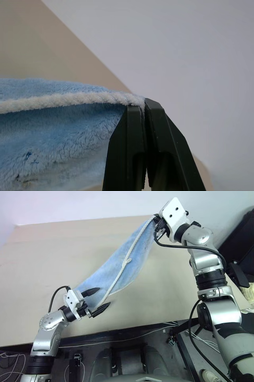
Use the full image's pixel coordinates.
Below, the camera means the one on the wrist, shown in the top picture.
[INFO] est. distance the whitish hem at (60, 100) to pixel (39, 173) (m): 0.054
[INFO] camera depth of the whitish hem at (60, 100) (m): 0.076
[INFO] pixel (138, 111) depth value (m): 0.078
[INFO] real distance pixel (138, 111) to pixel (68, 113) (m): 0.044
[INFO] pixel (139, 103) → pixel (62, 118) length (m): 0.048
